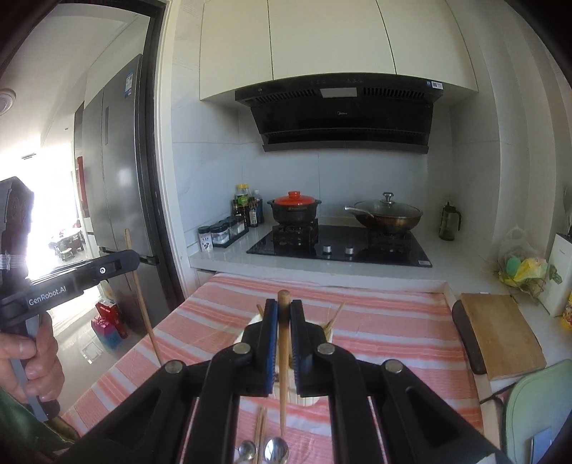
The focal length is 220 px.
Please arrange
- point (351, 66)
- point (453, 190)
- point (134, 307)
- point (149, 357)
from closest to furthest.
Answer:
point (149, 357)
point (351, 66)
point (453, 190)
point (134, 307)

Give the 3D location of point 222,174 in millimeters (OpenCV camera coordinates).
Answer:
(-322, -390, 1112)

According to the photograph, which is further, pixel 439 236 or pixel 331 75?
pixel 439 236

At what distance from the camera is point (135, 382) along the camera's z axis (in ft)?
1.181

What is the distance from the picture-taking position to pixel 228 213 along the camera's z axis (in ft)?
3.915

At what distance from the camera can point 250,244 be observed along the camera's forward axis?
1.005 m

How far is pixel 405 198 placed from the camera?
1048mm

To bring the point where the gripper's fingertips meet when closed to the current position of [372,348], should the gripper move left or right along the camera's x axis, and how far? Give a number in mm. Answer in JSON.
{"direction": "right", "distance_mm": 215}

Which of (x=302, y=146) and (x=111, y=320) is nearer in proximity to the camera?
(x=302, y=146)

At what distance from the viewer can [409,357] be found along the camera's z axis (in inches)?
15.82

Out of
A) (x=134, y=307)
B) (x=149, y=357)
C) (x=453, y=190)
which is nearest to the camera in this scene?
(x=149, y=357)

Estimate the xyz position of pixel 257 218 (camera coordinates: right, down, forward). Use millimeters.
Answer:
(-141, -164, 1271)

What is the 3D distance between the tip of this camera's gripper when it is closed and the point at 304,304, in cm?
54.5

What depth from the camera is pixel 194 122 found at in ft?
2.728

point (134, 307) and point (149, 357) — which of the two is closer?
point (149, 357)

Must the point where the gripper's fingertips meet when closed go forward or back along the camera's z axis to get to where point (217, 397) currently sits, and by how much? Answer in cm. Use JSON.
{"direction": "back", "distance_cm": 7.9}

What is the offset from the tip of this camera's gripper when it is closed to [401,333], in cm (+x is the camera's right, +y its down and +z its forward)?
(31.1, 19.0, 35.4)

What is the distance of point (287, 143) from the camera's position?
41.94 inches

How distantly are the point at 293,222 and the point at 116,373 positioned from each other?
2.878 feet

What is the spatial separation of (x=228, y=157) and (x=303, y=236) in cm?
62.9

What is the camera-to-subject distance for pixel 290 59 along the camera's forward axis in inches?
25.46

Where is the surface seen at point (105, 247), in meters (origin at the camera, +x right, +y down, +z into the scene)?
(-1.201, 0.008, 1.139)

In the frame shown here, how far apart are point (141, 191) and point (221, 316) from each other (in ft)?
2.162

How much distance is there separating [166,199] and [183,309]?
42.7cm

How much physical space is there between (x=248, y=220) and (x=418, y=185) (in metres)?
0.983

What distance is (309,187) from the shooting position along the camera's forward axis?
1.214 m

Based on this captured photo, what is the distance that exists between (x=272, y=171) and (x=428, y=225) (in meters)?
0.965
